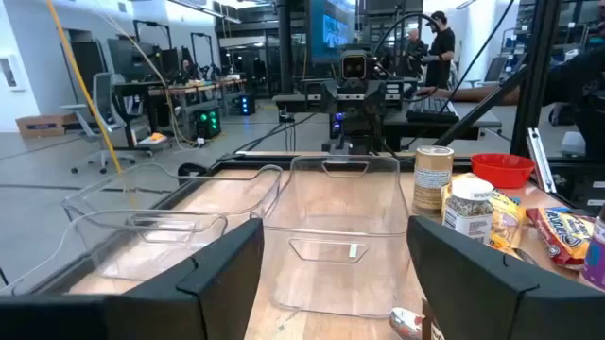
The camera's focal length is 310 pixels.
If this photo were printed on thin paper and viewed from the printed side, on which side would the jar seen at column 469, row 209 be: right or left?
right
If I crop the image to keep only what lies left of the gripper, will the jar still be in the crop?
no
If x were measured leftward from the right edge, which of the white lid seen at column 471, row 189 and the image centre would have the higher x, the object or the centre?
the centre
